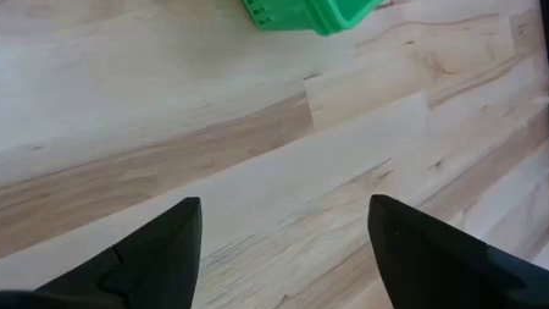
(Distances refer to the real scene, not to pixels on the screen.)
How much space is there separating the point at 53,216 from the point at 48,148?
0.032 m

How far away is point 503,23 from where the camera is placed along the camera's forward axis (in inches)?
19.26

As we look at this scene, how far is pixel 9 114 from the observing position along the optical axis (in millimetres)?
166

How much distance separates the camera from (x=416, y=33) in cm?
37.0

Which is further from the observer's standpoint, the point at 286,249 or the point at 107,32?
the point at 286,249

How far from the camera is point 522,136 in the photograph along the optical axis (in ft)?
1.711

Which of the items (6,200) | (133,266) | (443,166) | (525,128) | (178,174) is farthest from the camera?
(525,128)

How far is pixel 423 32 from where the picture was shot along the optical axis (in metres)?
0.377

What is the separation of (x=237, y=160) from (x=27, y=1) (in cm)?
13.6

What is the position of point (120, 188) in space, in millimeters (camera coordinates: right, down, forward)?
(-79, 17, 197)

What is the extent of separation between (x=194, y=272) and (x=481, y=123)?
43.6 cm

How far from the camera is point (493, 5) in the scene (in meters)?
0.473

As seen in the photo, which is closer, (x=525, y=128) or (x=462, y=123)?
(x=462, y=123)

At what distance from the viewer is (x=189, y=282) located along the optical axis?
91 millimetres

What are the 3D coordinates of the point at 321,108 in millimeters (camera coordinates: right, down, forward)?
(33, -34, 289)

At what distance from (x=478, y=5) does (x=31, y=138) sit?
18.27 inches

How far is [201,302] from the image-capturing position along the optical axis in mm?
226

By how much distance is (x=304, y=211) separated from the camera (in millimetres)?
278

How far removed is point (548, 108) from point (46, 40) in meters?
0.635

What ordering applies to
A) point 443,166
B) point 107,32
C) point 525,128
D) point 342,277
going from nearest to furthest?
point 107,32 → point 342,277 → point 443,166 → point 525,128

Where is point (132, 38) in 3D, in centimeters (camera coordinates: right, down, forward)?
(-7.5, -6.1, 20.1)

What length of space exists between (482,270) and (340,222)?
23.8 cm

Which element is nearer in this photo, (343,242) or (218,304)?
(218,304)
